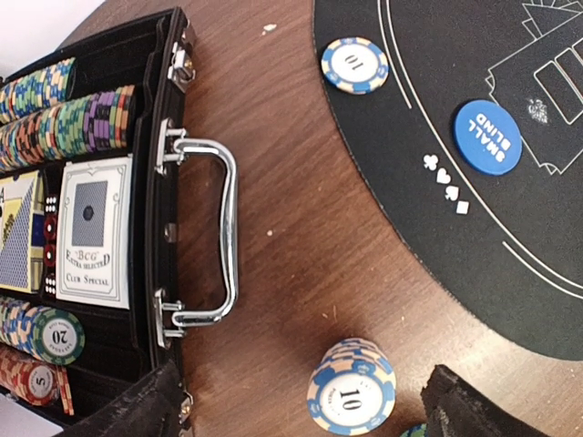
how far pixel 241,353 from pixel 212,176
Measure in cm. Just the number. 10.9
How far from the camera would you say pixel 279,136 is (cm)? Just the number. 17.7
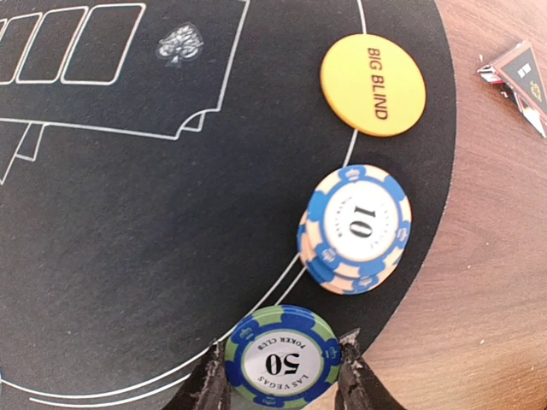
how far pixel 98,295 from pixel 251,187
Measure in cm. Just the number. 7.9
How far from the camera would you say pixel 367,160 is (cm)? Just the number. 11.3
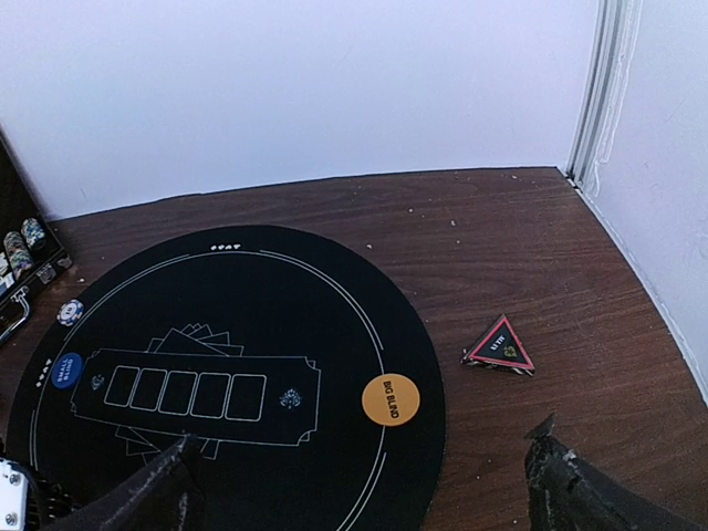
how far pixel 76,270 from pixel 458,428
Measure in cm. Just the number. 54.8
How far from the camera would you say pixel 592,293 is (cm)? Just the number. 36.5
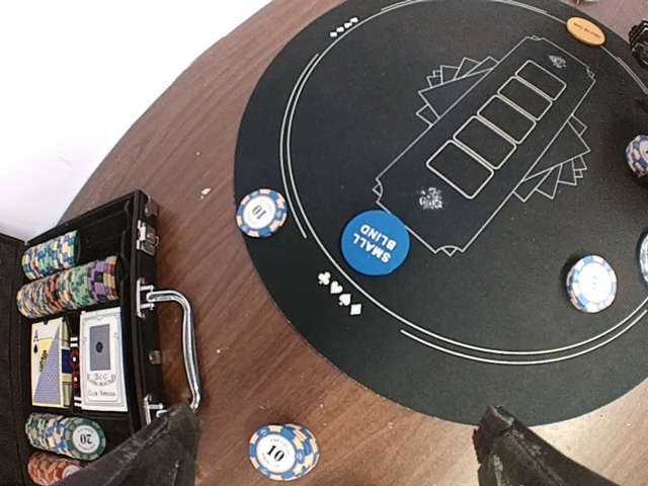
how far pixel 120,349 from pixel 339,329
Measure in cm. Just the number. 18.2
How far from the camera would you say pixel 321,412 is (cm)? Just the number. 22.2
